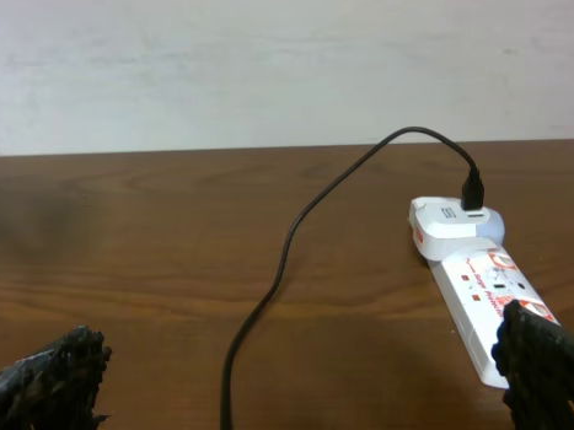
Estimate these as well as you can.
quick check: the white adapter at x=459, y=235 left or right of the tool tip
right
Would the white adapter remain out ahead of the end effector after it moves 6.7 in forward? (yes/no)
yes
